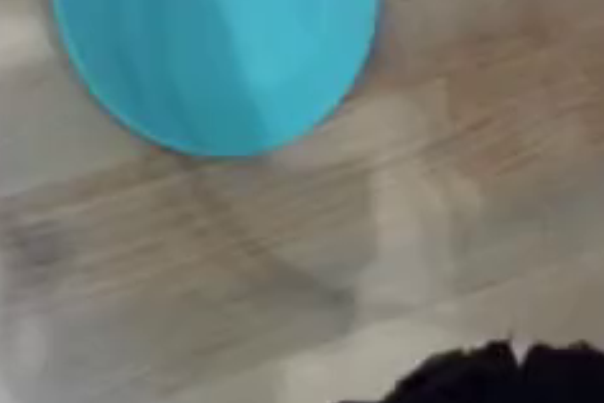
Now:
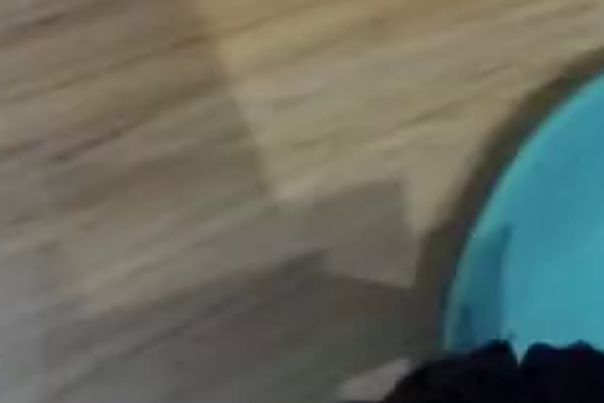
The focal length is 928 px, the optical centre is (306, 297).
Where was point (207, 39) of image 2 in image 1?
out of view
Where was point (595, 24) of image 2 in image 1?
out of view
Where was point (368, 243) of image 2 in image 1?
out of view
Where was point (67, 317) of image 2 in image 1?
out of view
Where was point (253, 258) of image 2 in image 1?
out of view
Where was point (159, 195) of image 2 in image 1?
out of view
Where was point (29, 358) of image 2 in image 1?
out of view
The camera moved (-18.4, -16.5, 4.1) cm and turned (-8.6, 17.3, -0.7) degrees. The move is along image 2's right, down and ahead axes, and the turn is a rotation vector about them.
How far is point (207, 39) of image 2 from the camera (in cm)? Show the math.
In image 1: out of view, so can't triangulate
Depth ≈ 15.7 cm
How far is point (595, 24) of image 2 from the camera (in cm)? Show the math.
In image 1: out of view, so can't triangulate
Depth ≈ 20.9 cm
